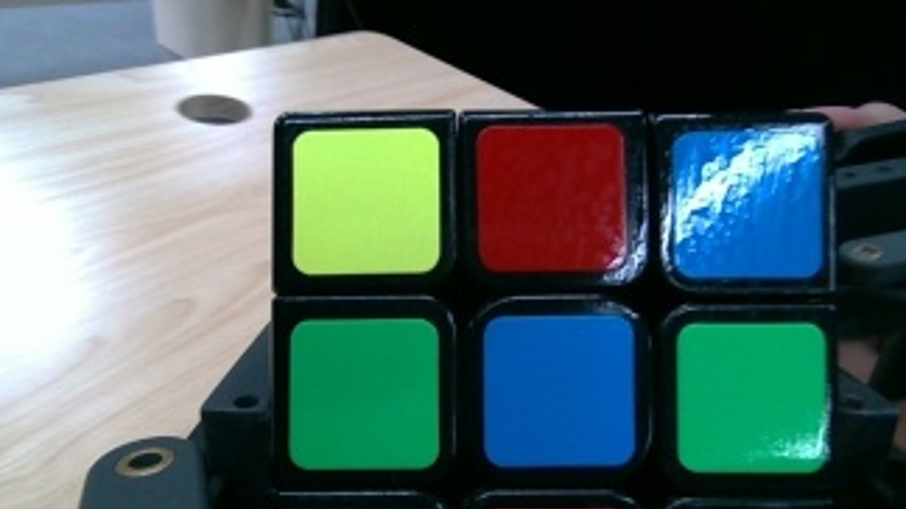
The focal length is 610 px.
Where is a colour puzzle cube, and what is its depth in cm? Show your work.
Pixel: (555, 272)
Endpoints: (275, 388), (834, 388)
Span in pixels = 834 − 275 = 559 px
Physical span ≈ 6.2 cm
Depth = focal length × physical span / span in pixels = 610 × 6.2 / 559 = 6.8 cm
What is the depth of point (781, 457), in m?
0.066
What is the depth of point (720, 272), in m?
0.067
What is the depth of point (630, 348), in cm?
6.7
